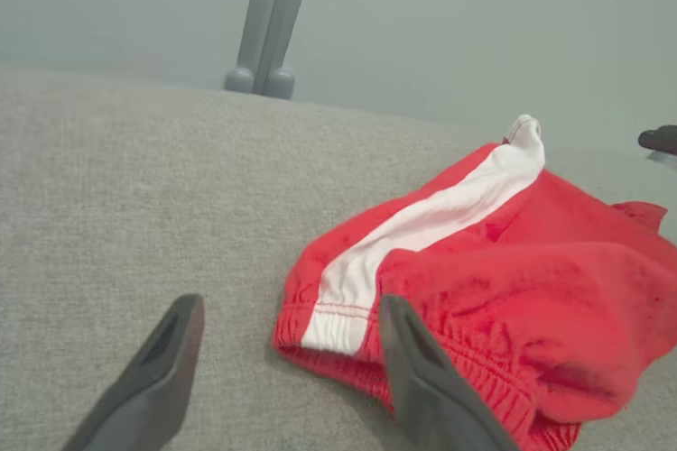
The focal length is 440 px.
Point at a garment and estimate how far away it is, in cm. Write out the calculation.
Position in the image: (549, 286)
Opposite edges: (368, 209), (633, 392)
Size in the image = √((633 - 368)² + (392 - 209)²) = 322 px
Physical size ≈ 13.2 cm
Distance = focal length · physical size / size in the image = 440 · 13.2 / 322 = 18.0 cm
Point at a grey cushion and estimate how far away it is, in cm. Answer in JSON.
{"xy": [99, 197], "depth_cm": 20.9}
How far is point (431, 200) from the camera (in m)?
0.220
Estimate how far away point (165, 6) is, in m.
0.527
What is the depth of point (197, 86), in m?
0.615
